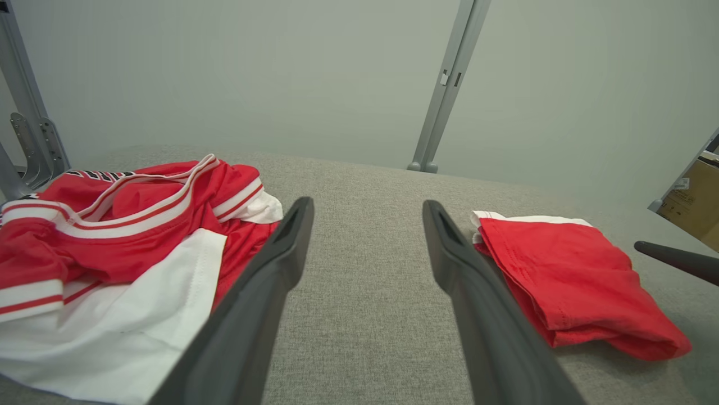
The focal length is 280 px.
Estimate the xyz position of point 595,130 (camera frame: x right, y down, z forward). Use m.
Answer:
(0.702, -0.188, 0.786)

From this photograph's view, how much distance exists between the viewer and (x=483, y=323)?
0.062 meters

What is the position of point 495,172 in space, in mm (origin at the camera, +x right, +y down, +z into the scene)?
(422, -65, 838)

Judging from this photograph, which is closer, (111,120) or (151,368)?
(151,368)

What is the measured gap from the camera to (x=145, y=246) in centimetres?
18.4

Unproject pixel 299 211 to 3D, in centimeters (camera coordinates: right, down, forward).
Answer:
(-2.1, 0.6, 9.5)

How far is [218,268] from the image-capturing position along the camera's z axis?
0.641ft

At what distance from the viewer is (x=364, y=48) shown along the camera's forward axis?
2.010ft

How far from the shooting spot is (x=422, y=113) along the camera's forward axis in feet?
2.320

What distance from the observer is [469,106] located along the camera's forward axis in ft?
2.355

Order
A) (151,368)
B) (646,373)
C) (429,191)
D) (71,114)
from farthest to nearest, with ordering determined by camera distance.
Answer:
(71,114), (429,191), (646,373), (151,368)

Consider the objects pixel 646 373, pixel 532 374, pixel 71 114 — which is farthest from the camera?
pixel 71 114

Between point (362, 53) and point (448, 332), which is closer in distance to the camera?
point (448, 332)

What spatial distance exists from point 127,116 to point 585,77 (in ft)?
3.853

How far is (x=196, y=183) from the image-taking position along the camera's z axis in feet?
0.745

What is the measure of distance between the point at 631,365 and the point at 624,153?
0.924m

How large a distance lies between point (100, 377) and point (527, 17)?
2.891ft

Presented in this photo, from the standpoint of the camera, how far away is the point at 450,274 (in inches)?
3.04

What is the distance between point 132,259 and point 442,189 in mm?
363

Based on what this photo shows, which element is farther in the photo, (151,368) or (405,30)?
(405,30)

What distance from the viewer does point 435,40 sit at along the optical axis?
619mm

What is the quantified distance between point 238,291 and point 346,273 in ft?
0.594

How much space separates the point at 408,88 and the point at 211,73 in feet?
1.512
